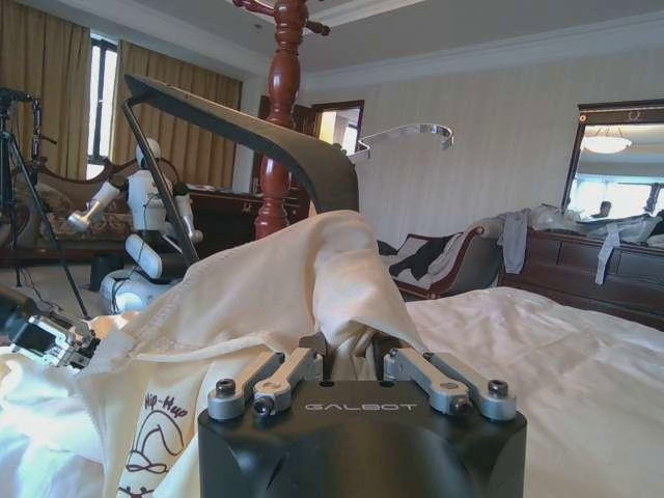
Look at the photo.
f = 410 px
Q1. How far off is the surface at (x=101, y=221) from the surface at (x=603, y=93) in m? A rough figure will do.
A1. 4.2m

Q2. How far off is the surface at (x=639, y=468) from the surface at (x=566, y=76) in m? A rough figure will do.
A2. 3.6m

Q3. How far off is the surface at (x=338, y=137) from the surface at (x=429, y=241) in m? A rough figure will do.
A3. 2.2m

